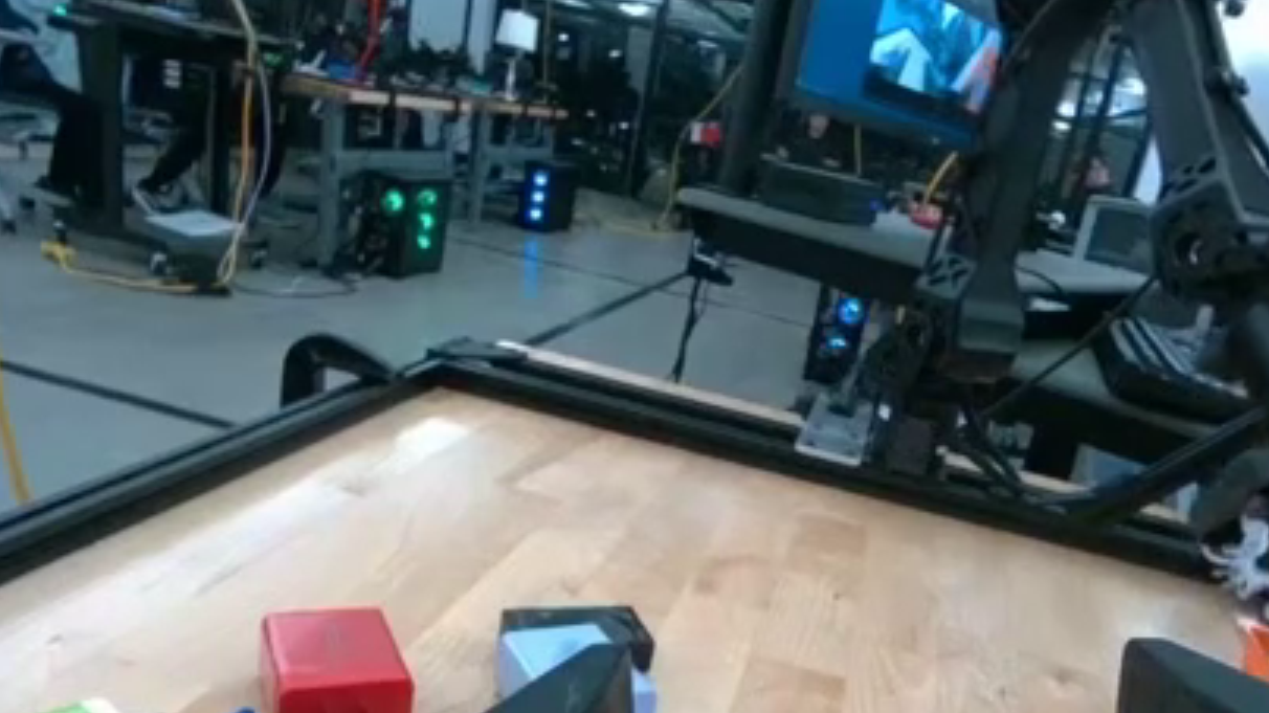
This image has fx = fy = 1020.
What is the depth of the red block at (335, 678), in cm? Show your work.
Physical size ≈ 5.2 cm
Endpoints: (262, 678), (409, 678)
Apparent size = 409 - 262 = 147 px
Distance from the camera = focal length * physical size / apparent size = 1020 * 5.2 / 147 = 36.1 cm
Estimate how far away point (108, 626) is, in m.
0.41
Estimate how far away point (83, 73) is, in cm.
350.3
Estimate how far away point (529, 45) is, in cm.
469.3
